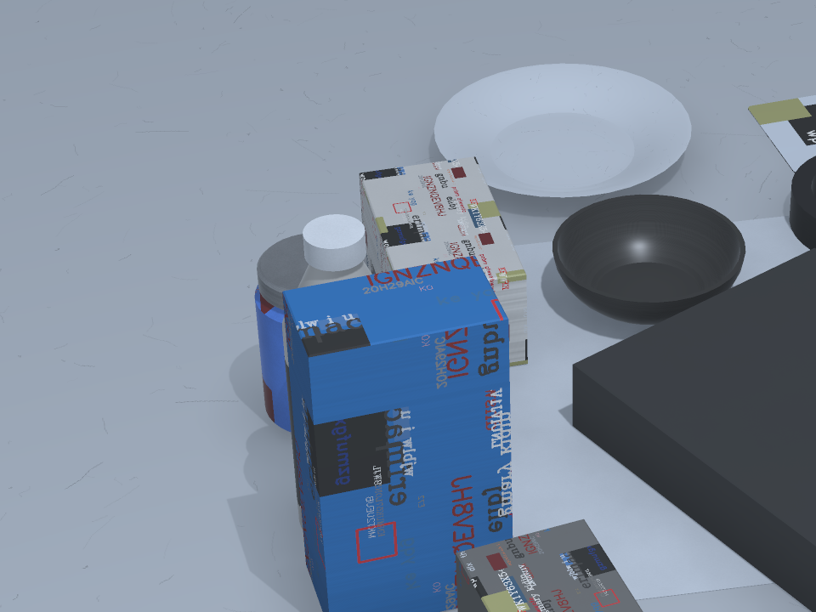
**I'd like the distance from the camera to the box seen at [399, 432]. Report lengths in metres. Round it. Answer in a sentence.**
Measured from the camera, the box seen at [399, 432] is 1.1 meters away.

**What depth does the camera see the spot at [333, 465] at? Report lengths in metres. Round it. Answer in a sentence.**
Along the camera's viewing axis, the spot at [333, 465] is 1.1 meters out.

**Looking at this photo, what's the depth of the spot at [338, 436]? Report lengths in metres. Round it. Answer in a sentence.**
The image puts the spot at [338, 436] at a depth of 1.1 meters.

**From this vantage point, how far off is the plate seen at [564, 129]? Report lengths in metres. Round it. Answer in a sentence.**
The distance between the camera and the plate seen at [564, 129] comes out to 1.5 meters.

